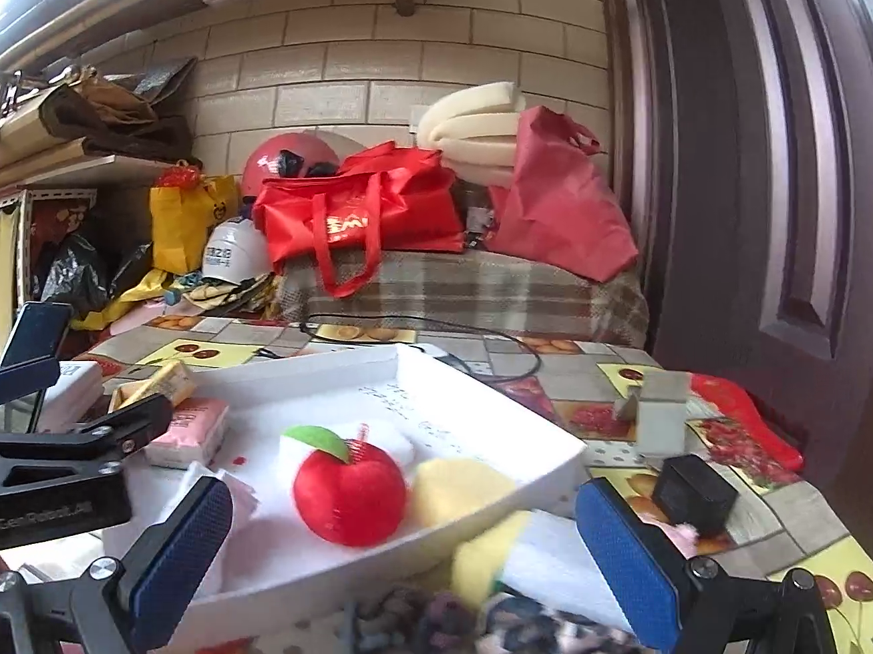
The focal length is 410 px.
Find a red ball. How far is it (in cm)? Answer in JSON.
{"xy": [354, 502], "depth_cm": 20.5}
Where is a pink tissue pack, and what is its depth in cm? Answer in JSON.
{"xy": [194, 433], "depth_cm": 27.0}
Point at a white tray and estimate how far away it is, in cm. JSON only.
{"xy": [450, 415], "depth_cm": 38.0}
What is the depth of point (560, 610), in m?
0.125
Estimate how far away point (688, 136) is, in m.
0.582
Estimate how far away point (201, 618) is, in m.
0.138
